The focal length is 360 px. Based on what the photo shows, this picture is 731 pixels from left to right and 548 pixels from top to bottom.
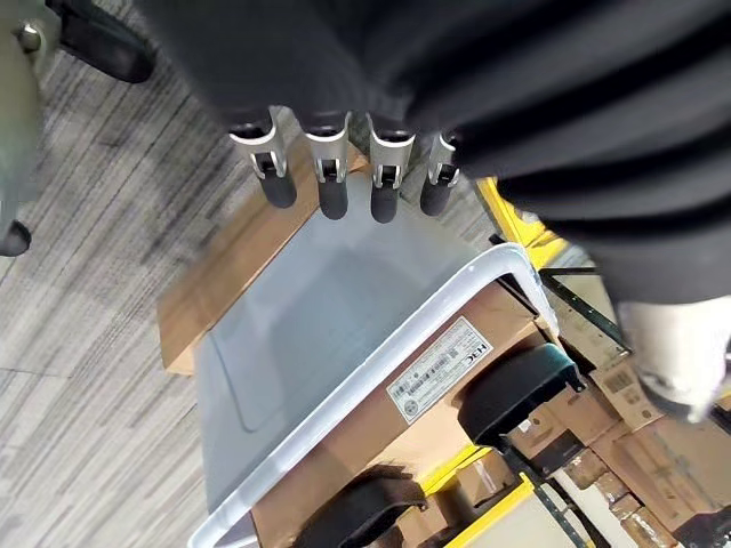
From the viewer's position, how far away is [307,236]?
613mm

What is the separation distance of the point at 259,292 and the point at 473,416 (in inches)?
16.40

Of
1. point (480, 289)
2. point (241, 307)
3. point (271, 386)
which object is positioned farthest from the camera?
point (241, 307)

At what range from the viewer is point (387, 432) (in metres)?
0.409

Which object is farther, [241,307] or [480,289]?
[241,307]

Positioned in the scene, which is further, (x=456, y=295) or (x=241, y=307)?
(x=241, y=307)

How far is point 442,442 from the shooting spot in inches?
17.48

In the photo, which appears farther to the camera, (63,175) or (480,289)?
(63,175)

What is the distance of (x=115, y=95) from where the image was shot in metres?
0.508

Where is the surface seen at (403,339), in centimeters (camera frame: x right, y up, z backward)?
(3.3, -5.3, -40.2)

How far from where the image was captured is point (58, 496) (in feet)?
3.180

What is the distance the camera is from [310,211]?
0.630 metres

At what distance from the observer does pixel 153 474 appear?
43.65 inches

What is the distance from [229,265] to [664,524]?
212.6cm

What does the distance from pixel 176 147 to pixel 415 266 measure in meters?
0.442

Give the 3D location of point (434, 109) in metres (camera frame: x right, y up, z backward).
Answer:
(0.011, 0.034, -0.066)

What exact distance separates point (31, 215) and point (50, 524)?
3.363 feet

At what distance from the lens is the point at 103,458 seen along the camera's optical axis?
963 mm

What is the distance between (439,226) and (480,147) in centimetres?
42.0

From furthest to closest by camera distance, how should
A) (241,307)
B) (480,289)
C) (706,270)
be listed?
(241,307)
(480,289)
(706,270)

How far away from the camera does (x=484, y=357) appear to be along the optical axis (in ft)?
1.232

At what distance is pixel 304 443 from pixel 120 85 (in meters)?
0.552

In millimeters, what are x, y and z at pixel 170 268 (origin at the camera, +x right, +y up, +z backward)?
(-401, 47, -704)
